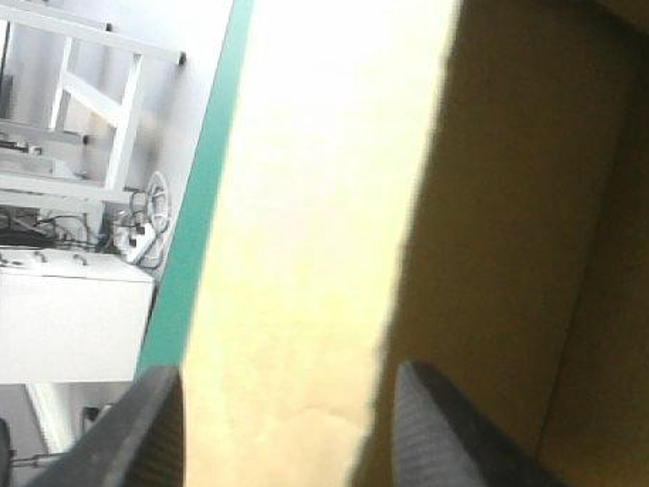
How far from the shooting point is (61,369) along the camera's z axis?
7.892 ft

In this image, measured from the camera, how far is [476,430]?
9.4 cm

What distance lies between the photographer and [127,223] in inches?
104.64

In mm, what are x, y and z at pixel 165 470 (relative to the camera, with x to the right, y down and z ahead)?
(-23, 33, 103)

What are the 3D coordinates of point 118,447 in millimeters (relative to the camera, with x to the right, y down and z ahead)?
(-26, 26, 87)

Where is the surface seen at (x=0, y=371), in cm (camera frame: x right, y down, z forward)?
(-107.9, 42.7, 230.9)

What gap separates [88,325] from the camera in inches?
95.38

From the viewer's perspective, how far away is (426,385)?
4.17 inches

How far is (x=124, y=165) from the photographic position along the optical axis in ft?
8.46

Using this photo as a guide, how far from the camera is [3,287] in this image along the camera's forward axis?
2.27 metres

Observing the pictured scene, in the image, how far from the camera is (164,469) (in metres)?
0.10

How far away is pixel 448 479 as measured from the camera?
8.9 cm
